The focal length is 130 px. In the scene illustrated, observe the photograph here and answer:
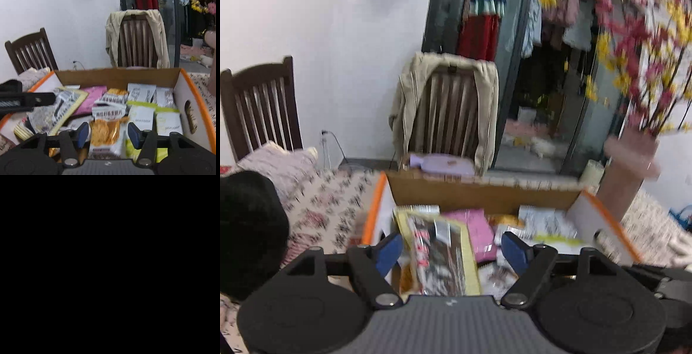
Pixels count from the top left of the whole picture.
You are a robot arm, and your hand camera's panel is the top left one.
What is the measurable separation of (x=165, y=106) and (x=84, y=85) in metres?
0.199

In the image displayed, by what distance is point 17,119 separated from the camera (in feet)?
0.626

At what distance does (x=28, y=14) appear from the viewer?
70.4 cm

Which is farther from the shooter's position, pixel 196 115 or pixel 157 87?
pixel 157 87

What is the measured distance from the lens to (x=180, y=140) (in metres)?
0.074

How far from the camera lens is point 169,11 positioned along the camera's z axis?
1411 millimetres

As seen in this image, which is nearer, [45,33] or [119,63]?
[45,33]

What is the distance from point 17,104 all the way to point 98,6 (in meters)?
1.601

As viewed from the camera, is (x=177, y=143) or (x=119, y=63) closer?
(x=177, y=143)

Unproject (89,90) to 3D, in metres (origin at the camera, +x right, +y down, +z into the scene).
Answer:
(-0.044, 0.005, 0.297)

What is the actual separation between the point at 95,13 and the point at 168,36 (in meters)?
1.077

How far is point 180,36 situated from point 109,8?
999 millimetres

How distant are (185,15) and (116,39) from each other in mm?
2397

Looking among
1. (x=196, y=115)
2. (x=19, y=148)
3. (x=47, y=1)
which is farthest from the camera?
(x=47, y=1)

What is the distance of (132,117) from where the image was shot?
195mm

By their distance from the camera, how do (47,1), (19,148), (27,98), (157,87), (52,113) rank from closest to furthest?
(19,148), (27,98), (52,113), (157,87), (47,1)

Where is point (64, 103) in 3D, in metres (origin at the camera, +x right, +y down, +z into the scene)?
(-0.088, 0.032, 0.243)

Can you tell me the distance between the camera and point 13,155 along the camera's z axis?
0.152 ft

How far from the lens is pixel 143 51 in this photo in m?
1.029

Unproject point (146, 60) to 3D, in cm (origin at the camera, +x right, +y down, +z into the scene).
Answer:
(33.6, -24.1, 105.7)

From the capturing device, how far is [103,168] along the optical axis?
49mm

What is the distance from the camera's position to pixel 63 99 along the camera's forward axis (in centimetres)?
25.1

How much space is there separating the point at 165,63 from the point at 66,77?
3.112 feet
